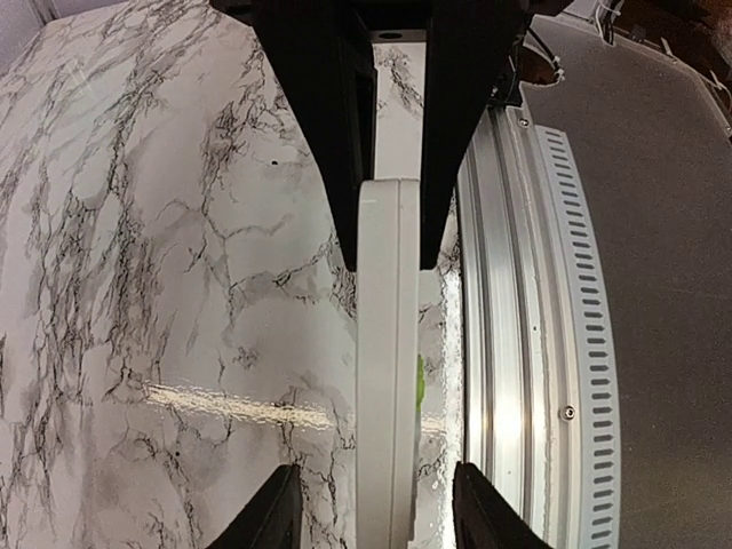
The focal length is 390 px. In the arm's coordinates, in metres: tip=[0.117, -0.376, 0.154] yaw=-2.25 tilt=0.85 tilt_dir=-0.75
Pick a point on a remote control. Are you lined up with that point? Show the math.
Remote control: pixel (386, 365)
Where the gripper would land, going straight down: (377, 483)
Gap right in the picture ~ 0.001 m
Gap up in the picture ~ 0.029 m
Picture right, in the arm's axes = (cos(yaw), sin(yaw)) = (cos(-2.25), sin(-2.25)) = (-0.628, -0.778)
Picture up, in the arm's axes = (-sin(yaw), cos(yaw)) = (0.778, -0.628)
Move = gap right * picture right + gap up * picture up = 0.001 * (-0.628, -0.778) + 0.029 * (0.778, -0.628) = (0.022, -0.019) m
Goal = tip + move = (0.117, -0.376) + (0.022, -0.019) = (0.139, -0.395) m
Length of the move = sqrt(0.022**2 + (-0.019)**2) = 0.029 m
Lined up (within 0.02 m)? 0.029 >= 0.02, so no
